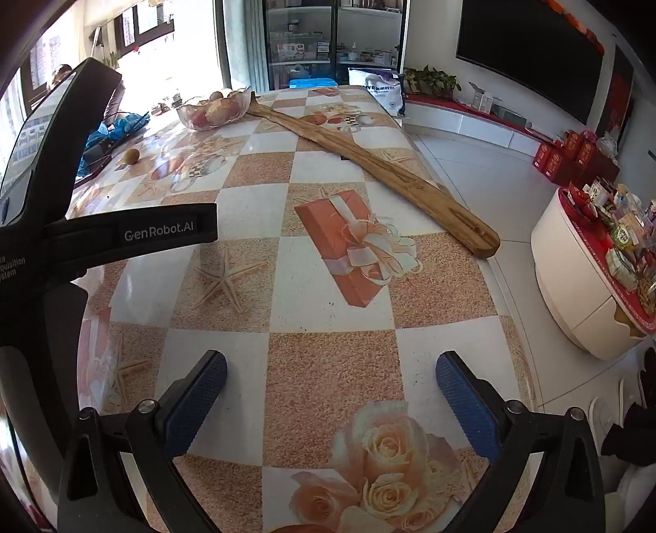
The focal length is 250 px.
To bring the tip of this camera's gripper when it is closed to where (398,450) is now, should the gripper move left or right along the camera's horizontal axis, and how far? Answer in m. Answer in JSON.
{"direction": "right", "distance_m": 0.028}

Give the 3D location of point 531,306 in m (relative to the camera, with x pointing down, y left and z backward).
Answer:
(0.094, -0.740, -0.715)

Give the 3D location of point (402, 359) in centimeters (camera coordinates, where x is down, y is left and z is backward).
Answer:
(3.7, -3.4, -11.2)

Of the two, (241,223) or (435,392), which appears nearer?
(435,392)

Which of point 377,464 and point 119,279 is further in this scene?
point 119,279

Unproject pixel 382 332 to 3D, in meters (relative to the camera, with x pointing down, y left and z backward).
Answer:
(0.026, -0.025, -0.122)

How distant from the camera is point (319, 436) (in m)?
0.093

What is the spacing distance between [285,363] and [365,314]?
0.154 feet

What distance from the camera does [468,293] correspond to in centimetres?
13.1

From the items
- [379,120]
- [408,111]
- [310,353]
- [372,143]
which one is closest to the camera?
[310,353]

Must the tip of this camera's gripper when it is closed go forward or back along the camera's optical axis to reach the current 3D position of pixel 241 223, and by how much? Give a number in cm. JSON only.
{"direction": "forward", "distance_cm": 4.0}

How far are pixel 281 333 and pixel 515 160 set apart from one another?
226.5 cm

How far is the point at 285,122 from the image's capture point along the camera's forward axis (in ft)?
0.920

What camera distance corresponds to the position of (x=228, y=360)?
4.42 inches

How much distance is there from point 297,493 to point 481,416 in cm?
7.7

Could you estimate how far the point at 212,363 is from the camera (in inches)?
3.63

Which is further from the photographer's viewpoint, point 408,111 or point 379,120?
point 408,111

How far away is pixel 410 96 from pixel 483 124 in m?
0.604

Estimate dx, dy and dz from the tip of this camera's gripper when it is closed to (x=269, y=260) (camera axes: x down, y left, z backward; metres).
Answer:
(-0.048, 0.038, -0.020)

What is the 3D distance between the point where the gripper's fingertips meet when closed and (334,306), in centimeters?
2.3

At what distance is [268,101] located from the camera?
0.381 meters

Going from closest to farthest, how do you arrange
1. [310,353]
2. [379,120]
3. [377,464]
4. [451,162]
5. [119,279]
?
[377,464], [310,353], [119,279], [379,120], [451,162]

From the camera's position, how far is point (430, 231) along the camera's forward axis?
0.530ft

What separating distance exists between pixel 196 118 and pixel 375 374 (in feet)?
1.292

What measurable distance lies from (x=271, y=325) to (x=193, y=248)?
0.084 m

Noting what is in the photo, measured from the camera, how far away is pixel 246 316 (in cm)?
12.7

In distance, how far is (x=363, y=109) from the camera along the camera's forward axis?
1.052 feet
